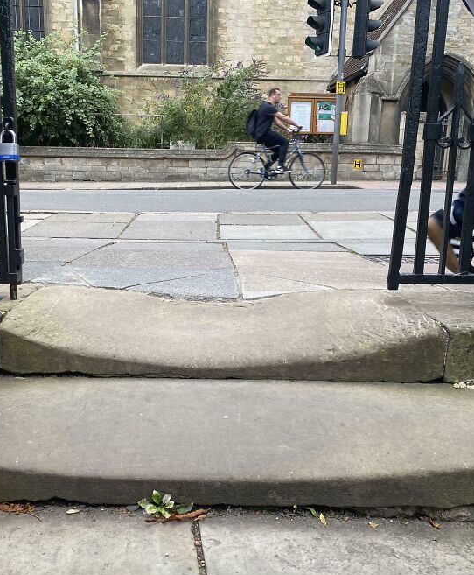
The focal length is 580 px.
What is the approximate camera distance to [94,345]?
2.18 meters

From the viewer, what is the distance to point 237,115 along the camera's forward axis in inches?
669

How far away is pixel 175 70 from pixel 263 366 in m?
20.0

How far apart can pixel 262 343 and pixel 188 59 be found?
20521 mm

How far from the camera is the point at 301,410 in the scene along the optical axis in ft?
6.57

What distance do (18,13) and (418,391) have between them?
22.1m

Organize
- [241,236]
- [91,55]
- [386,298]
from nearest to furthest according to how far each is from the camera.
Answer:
1. [386,298]
2. [241,236]
3. [91,55]

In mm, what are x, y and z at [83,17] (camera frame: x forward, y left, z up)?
(19379, 5288, 9286)

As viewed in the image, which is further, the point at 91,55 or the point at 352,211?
the point at 91,55

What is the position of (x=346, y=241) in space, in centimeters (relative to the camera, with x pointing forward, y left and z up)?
(527, -99, 42)

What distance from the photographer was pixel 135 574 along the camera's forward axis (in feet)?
4.77

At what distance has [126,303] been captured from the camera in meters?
2.52

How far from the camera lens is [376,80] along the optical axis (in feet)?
59.9

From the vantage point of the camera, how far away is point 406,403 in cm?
210

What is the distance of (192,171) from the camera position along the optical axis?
14811 mm

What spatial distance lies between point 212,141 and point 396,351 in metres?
14.8

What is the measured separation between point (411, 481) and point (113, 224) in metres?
4.78

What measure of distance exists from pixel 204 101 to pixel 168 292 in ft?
54.0

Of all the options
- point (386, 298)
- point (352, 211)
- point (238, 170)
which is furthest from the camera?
point (238, 170)

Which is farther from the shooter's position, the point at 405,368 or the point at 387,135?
the point at 387,135

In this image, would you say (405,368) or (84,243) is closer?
(405,368)

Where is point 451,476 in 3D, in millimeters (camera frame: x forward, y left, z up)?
(1753, -635, -559)

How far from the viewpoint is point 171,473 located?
171cm
